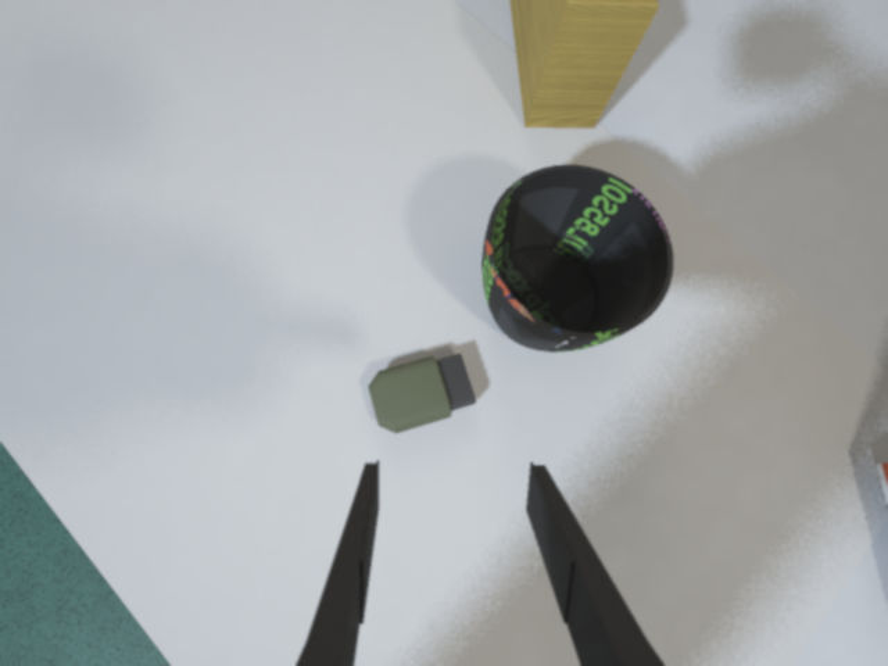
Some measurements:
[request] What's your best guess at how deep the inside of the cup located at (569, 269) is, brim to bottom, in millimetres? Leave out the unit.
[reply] 49
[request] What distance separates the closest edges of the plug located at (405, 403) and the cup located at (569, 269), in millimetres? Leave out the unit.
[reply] 20
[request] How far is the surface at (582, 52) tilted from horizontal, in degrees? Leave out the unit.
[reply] 90
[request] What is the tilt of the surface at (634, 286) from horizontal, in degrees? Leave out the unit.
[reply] 81
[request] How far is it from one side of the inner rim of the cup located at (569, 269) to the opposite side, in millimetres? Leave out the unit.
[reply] 65
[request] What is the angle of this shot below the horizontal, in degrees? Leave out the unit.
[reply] 73
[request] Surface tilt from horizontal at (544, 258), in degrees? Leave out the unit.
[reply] 0
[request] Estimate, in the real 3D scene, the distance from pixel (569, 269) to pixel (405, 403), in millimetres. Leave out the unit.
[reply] 97
